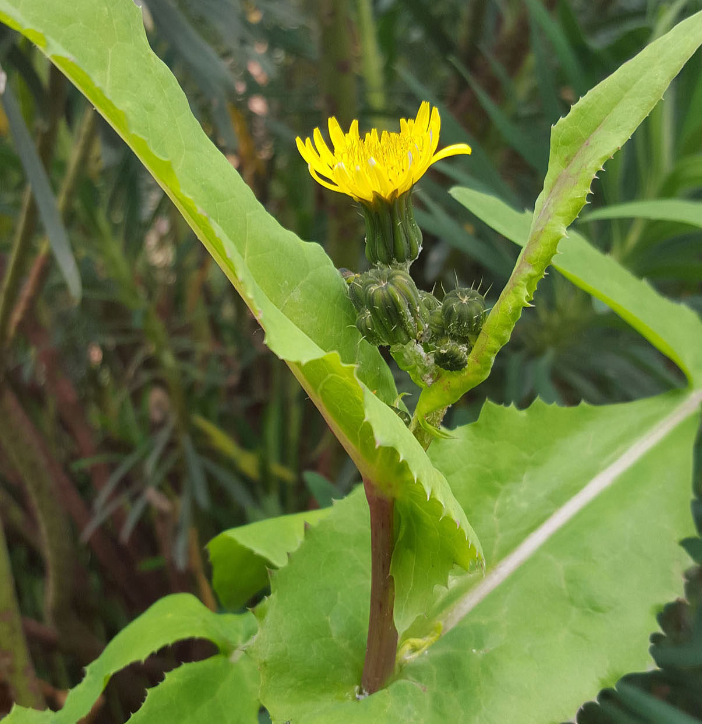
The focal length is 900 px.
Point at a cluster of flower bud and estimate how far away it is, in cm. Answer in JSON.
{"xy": [403, 296], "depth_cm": 10.7}
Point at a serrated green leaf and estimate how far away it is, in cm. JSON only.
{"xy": [255, 553], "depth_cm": 14.7}
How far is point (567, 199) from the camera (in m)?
0.102
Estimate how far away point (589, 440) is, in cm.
14.6
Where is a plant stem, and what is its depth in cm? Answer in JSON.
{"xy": [380, 593], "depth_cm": 10.8}
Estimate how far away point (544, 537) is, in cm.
13.2
